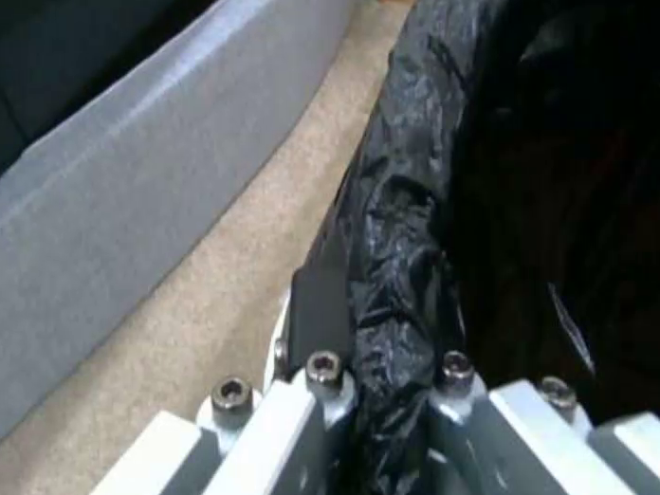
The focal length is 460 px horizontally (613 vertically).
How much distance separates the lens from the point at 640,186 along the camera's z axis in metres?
0.205

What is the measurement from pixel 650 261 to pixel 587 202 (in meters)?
0.034

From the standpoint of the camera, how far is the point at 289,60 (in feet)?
2.148

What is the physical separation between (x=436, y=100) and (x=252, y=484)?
0.300 ft

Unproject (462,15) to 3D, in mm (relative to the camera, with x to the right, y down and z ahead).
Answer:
(38, -50, 134)

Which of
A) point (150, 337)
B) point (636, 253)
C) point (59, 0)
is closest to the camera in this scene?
point (636, 253)

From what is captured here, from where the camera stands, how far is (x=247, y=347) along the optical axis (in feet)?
1.694

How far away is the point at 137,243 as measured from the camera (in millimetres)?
515

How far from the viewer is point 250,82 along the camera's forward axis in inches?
23.32

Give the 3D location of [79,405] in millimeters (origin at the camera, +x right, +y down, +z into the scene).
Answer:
(-268, 127, 484)

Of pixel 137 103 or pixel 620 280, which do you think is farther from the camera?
pixel 137 103

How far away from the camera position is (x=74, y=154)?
0.430 m

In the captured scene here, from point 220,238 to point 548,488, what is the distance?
0.562m

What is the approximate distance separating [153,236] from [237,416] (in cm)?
47.9

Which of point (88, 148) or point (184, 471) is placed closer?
point (184, 471)

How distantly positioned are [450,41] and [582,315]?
5.62 inches

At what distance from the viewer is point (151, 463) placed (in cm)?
7.2

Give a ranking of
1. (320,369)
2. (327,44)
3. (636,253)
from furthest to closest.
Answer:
(327,44)
(636,253)
(320,369)

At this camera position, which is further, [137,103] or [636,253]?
[137,103]

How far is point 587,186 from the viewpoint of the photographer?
0.685ft

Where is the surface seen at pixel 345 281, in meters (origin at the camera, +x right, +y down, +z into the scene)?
(0.004, 0.006, 0.112)

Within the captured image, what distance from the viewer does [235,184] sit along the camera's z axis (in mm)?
623

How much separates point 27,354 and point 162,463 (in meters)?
0.467
